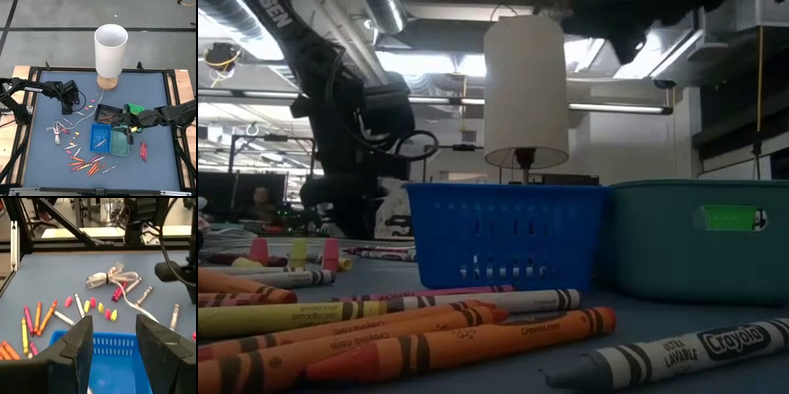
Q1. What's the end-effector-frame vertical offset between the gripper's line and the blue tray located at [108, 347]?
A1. You need 13.6 cm down.

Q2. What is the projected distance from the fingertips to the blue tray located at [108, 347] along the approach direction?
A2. 15.9 cm along the approach axis.

